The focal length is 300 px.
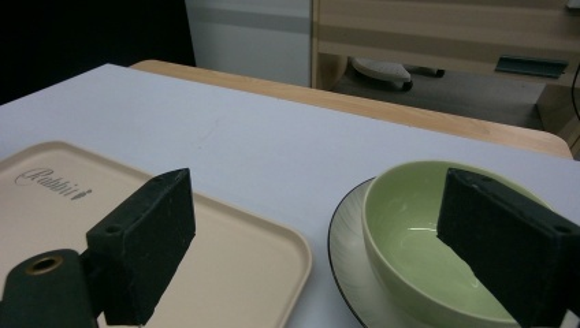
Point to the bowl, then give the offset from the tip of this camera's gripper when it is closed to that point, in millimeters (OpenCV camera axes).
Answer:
(424, 233), offset (100, 46, 124)

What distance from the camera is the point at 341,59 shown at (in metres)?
1.835

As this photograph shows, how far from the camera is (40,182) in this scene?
32.0cm

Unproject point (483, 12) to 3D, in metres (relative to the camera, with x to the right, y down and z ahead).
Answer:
(0.716, -0.559, 1.082)

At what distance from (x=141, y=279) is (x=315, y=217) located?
218 millimetres

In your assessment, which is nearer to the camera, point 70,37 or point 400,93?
point 70,37

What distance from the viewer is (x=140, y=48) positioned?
3.951 ft

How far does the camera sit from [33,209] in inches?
11.36

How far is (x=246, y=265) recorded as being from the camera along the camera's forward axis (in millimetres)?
235

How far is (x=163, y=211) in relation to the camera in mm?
76

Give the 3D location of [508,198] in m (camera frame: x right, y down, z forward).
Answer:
(0.057, 0.009, 0.076)

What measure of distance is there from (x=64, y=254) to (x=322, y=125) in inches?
14.24

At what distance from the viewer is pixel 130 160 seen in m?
0.350

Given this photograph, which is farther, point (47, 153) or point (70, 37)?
point (70, 37)

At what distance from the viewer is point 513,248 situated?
0.072m

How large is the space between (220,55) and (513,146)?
1508 mm

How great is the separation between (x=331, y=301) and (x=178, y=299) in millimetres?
111

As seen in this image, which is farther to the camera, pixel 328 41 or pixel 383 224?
pixel 328 41
